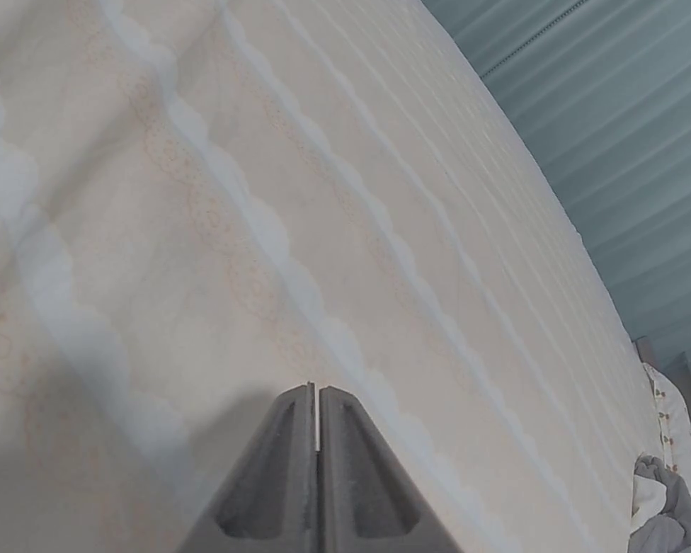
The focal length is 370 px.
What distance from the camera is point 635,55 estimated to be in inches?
36.81

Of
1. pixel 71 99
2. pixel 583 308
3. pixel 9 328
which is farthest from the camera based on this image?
pixel 583 308

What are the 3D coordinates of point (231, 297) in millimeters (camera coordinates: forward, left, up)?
(124, 39, -8)

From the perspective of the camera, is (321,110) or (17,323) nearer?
(17,323)

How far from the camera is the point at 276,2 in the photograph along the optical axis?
9.21 inches

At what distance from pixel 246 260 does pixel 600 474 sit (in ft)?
1.516

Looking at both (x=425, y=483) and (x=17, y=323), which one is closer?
(x=17, y=323)

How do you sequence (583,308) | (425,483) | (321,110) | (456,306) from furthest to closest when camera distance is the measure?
(583,308), (456,306), (321,110), (425,483)

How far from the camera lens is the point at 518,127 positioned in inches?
48.34

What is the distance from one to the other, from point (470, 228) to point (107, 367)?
0.959 feet

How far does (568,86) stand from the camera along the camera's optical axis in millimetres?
1087

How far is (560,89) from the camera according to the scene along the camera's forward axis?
1105mm

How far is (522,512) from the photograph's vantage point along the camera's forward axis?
0.691ft

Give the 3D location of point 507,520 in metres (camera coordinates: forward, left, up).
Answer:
(0.196, -0.097, -0.149)

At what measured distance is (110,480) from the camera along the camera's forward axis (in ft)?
0.258

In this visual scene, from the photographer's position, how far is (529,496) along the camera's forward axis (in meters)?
0.223

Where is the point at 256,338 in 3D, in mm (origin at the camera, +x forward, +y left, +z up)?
(126, 30, -22)

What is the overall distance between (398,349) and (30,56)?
0.199 m

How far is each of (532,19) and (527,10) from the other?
0.121 feet

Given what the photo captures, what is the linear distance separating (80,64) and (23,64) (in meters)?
0.022

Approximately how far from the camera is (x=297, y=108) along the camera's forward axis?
19.4 cm

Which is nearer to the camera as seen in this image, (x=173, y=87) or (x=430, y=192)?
(x=173, y=87)

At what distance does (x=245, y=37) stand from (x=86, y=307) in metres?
0.182
